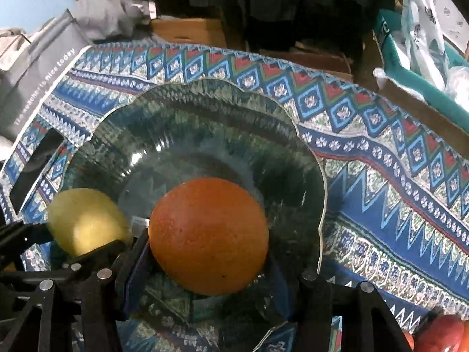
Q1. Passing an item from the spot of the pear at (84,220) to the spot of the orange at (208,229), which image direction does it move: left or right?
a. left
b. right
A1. b. right

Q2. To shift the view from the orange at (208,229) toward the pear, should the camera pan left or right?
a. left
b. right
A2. a. left

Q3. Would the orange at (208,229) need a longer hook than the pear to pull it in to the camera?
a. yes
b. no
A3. b. no

